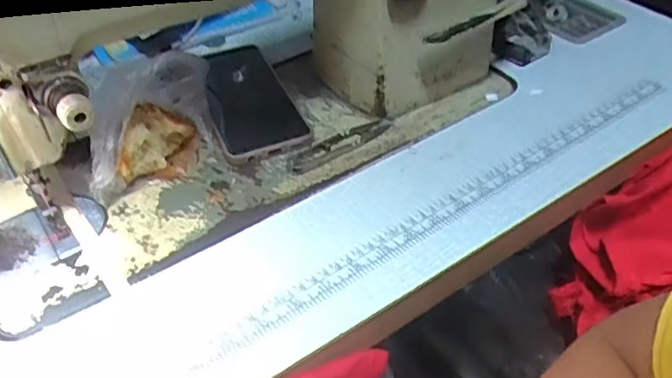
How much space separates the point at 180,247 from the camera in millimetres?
443

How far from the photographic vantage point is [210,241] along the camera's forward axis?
0.45m

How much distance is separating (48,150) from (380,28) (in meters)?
0.26

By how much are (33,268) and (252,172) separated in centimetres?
17.2

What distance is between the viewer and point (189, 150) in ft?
1.63

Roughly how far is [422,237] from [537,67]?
0.809 feet

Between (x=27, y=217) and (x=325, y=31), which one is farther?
(x=325, y=31)

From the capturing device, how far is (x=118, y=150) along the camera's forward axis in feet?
1.49

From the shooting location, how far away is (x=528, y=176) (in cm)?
48.6

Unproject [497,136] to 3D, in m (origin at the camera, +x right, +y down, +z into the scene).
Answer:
(0.130, -0.042, 0.499)

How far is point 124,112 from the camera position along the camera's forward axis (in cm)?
44.7

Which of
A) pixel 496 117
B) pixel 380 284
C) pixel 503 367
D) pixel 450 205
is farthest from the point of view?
pixel 503 367

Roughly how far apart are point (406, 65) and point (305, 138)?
102mm

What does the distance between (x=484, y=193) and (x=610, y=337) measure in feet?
0.54

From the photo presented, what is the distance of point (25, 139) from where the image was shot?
39.0 centimetres

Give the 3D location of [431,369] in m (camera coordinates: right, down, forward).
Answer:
(0.175, 0.331, 1.137)

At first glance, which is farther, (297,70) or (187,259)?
(297,70)

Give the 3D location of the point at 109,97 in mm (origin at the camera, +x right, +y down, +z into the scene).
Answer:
(-162, -66, 442)

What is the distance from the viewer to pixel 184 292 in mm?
410

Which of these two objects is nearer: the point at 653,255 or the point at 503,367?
the point at 653,255

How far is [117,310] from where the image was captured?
407mm

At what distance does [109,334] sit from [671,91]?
0.53 meters

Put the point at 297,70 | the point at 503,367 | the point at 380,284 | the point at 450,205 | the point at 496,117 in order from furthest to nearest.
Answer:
the point at 503,367
the point at 297,70
the point at 496,117
the point at 450,205
the point at 380,284
